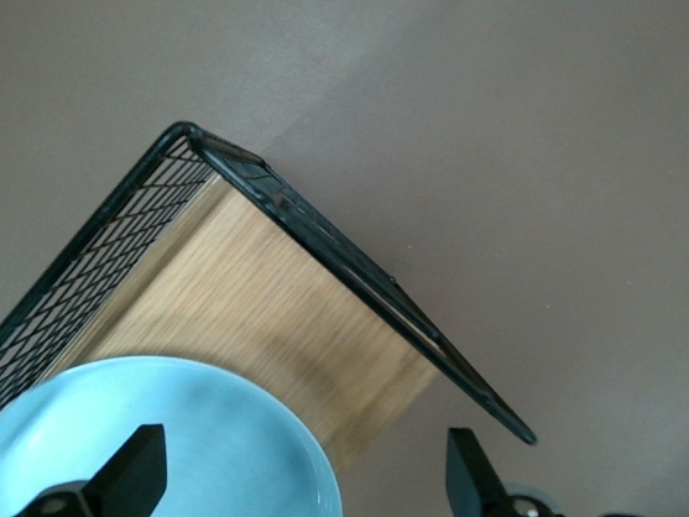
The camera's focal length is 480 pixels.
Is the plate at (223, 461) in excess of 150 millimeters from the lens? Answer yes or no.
yes
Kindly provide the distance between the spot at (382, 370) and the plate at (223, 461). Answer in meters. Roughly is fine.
0.09 meters
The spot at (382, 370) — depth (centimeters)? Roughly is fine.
25 centimeters
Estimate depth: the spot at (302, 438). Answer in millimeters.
231 millimeters
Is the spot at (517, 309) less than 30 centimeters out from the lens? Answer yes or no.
no
